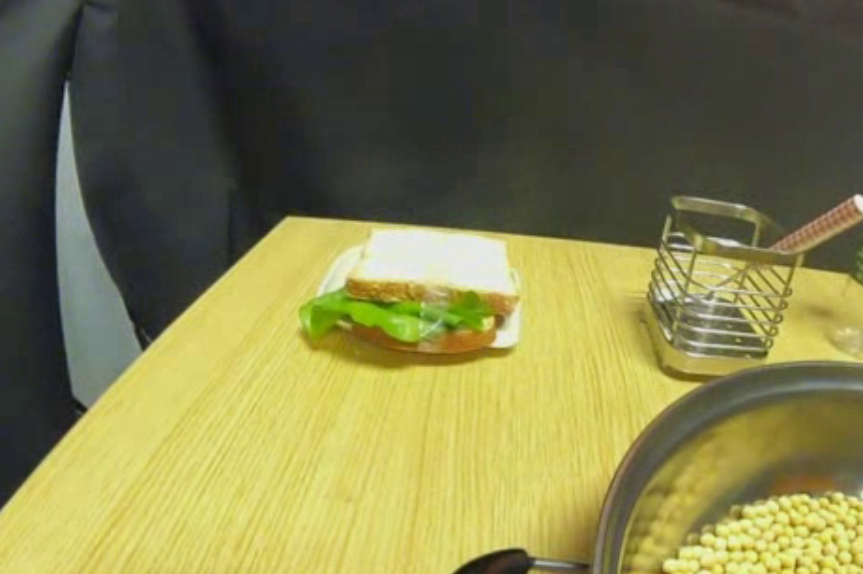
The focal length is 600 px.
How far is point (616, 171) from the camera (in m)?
0.648
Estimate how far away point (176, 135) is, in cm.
63.9
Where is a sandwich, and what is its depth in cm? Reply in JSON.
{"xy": [424, 300], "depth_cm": 36.2}
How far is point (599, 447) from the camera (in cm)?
30.6
